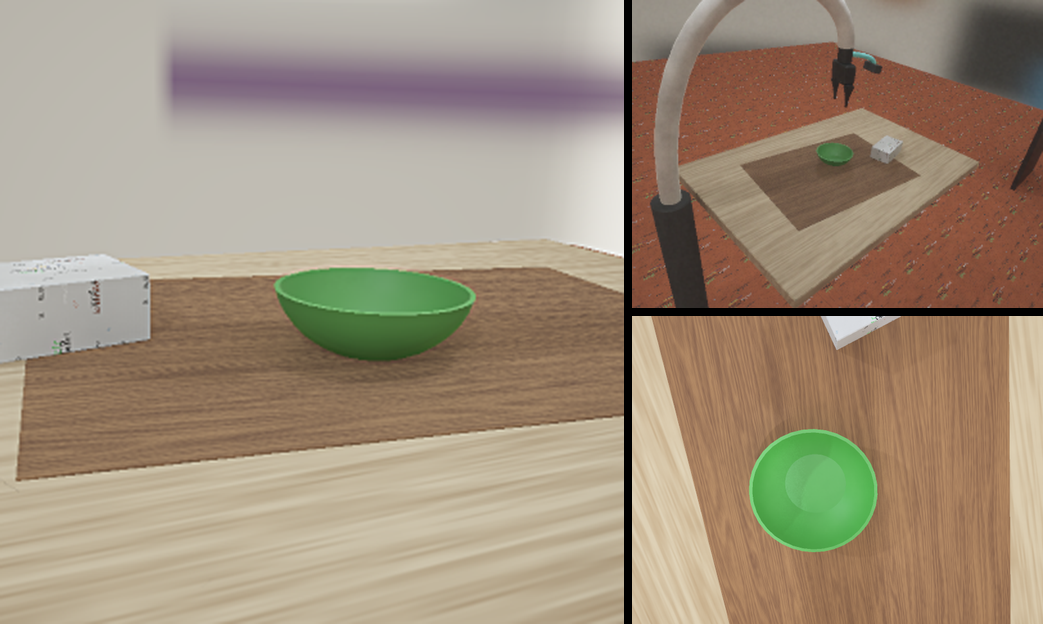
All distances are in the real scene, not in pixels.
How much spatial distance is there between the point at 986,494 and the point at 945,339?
0.17m

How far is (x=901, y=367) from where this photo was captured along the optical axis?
0.28 metres

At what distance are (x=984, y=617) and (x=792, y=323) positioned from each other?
0.39 metres

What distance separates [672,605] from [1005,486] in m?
0.40

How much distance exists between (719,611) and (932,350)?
0.37 metres

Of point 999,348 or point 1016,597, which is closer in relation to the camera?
point 999,348

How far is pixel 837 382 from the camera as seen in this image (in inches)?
11.26

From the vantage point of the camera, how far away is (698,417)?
11.44 inches

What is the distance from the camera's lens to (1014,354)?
0.931 feet

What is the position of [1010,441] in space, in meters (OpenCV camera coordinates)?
(0.181, -0.029, 0.303)

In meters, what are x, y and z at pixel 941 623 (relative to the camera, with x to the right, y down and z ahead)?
(0.124, 0.183, 0.348)

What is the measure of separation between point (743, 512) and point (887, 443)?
169mm

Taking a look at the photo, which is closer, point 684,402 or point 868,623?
point 684,402

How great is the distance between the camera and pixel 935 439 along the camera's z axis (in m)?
0.30

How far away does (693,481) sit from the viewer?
0.30 metres

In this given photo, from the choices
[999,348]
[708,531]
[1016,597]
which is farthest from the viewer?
[1016,597]

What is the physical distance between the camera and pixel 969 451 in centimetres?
30.3

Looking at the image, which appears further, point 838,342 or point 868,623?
point 868,623

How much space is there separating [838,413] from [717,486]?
0.15 metres

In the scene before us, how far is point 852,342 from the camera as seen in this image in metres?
0.28

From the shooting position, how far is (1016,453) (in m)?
0.31

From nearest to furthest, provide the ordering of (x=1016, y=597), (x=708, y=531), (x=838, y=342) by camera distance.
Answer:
(x=838, y=342)
(x=708, y=531)
(x=1016, y=597)

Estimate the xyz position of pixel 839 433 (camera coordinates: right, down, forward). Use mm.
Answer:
(2, -37, 297)
